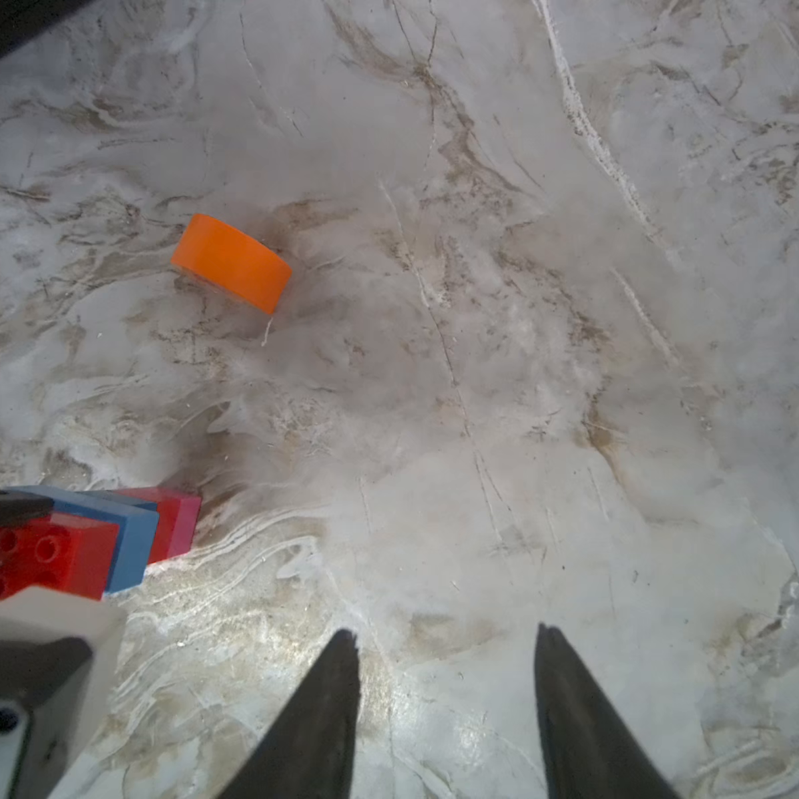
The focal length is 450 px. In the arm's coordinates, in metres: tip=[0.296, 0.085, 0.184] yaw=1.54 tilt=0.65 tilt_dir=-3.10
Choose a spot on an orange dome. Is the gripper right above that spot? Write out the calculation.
Orange dome: pixel (232, 263)
Going straight down, the gripper lands at: (467, 545)
Offset right in the picture ~ -0.135 m
Offset up in the picture ~ 0.148 m
Picture right, in the arm's axes = (cos(yaw), sin(yaw)) = (cos(1.54), sin(1.54)) = (0.031, 1.000)
Picture up, in the arm's axes = (-sin(yaw), cos(yaw)) = (-1.000, 0.031)
Move = offset right * picture right + offset up * picture up = -0.135 * (0.031, 1.000) + 0.148 * (-1.000, 0.031) = (-0.152, -0.130) m
New position = tip + move = (0.296, 0.085) + (-0.152, -0.130) = (0.144, -0.045) m
Distance to move = sqrt((-0.152)**2 + (-0.130)**2) = 0.200 m
Lined up (within 0.02 m)? 0.200 >= 0.02, so no
